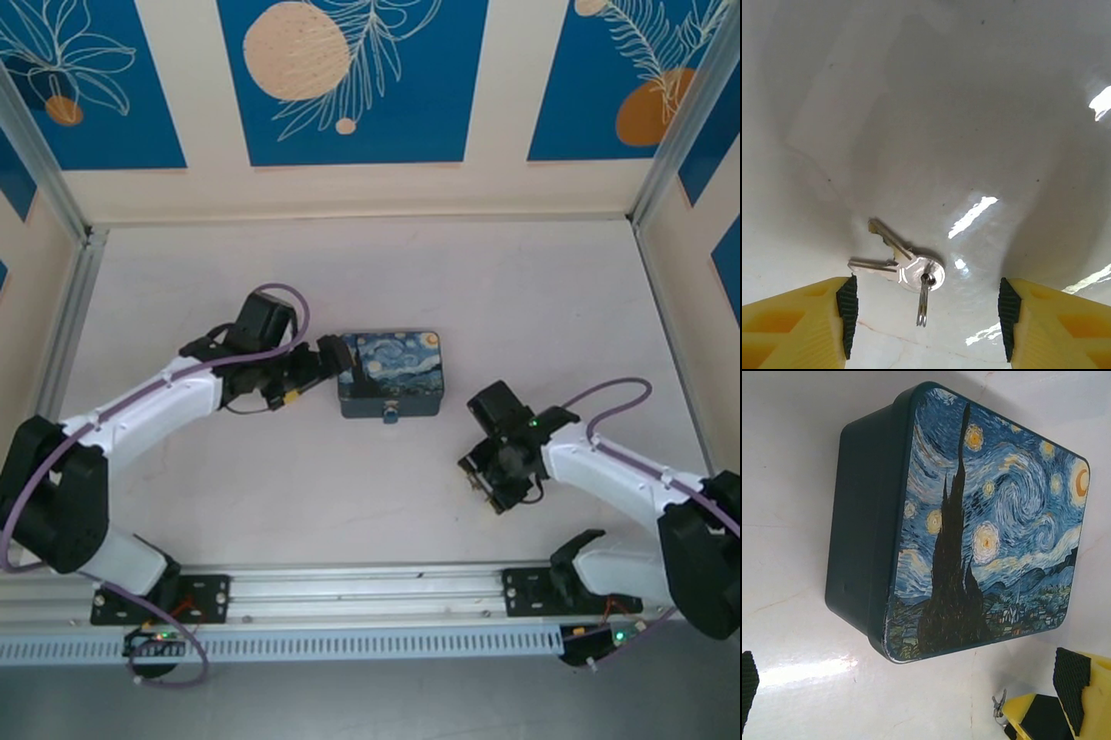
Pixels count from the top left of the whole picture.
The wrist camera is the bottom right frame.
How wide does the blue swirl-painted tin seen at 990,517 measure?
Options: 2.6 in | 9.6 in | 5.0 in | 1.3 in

5.0 in

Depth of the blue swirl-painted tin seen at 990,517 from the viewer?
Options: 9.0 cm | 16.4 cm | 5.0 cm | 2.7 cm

16.4 cm

